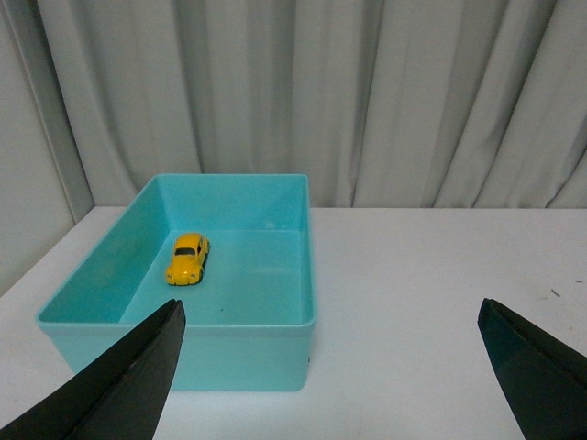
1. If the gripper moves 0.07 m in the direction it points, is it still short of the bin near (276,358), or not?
Yep.
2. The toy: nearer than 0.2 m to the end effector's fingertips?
Nope.
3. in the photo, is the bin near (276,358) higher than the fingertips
Nope.
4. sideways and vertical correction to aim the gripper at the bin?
Left 0.024 m / down 0.200 m.
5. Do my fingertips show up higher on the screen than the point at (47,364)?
Yep.
